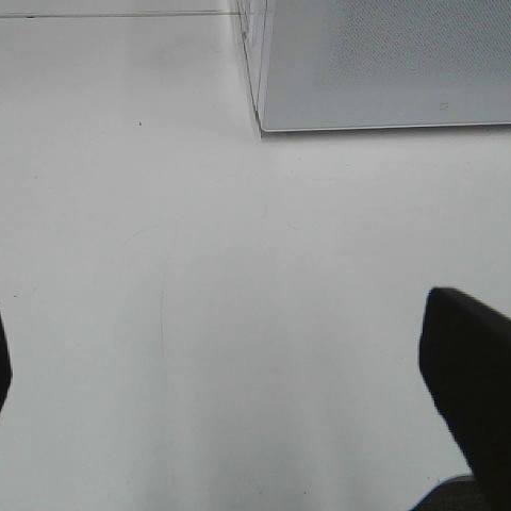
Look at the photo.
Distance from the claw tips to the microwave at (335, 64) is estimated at 0.41 m.
